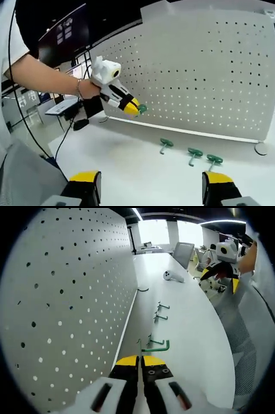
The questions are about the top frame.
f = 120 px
Question: the depth at the green hook at pixel column 142, row 107?
Answer: 346 mm

Question: What depth does the camera see the white pegboard at pixel column 211, row 73 at?
Answer: 266 mm

Question: What distance separates point column 63, row 66 from the camera?
Answer: 3897 mm

Question: Estimate how far from the lens point column 99, row 88 is.
Answer: 339 mm

Question: Work out how far point column 210, row 85 is from the camera's viewpoint.
Answer: 280 mm

Question: Could you work out the distance between the white pegboard at pixel column 211, row 73 and the green hook at pixel column 142, row 107?
Answer: 214 mm

